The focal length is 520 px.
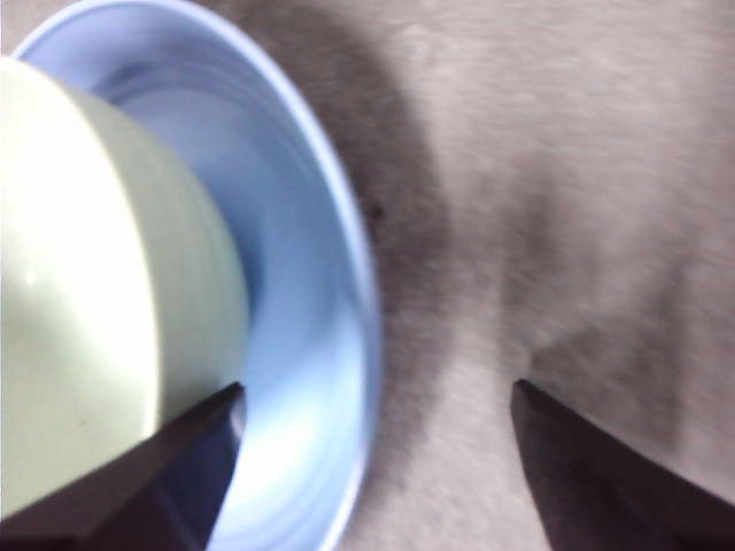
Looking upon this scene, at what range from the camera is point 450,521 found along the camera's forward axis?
0.468 ft

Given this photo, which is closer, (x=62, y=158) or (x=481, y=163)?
(x=481, y=163)

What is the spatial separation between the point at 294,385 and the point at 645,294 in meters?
0.103

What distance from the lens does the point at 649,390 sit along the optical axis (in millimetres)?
118

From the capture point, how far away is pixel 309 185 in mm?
151

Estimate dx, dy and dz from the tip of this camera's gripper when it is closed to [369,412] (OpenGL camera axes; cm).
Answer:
(-0.3, -0.8, -1.8)

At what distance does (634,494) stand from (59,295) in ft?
0.587

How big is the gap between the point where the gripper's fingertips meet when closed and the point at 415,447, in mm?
32

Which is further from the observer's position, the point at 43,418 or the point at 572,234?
the point at 43,418

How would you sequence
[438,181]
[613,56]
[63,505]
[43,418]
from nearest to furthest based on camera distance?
[63,505], [613,56], [438,181], [43,418]

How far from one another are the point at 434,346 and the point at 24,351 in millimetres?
138

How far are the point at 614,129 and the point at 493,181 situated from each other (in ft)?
0.098

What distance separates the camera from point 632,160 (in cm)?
11.8

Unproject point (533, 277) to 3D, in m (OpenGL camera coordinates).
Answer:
(0.039, -0.001, -0.129)

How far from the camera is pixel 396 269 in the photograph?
14.7 centimetres

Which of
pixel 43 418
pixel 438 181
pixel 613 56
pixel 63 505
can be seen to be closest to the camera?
pixel 63 505

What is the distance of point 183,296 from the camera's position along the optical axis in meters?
0.103

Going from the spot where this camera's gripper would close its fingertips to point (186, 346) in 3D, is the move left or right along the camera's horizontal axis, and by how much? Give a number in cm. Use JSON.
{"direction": "left", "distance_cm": 3.8}

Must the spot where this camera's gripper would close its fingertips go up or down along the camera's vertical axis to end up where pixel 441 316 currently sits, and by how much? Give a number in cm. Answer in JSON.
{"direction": "up", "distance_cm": 1.8}

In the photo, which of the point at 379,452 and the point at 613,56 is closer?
the point at 613,56

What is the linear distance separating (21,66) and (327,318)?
9.5cm

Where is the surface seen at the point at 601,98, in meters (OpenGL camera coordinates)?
(0.052, 0.041, -0.121)

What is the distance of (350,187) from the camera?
0.505 ft

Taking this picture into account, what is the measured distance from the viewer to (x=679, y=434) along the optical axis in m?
0.116

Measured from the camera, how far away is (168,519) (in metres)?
0.087

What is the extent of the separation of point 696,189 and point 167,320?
0.370 ft

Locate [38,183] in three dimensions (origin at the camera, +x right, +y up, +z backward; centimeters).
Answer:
(-10.6, 2.8, -16.3)
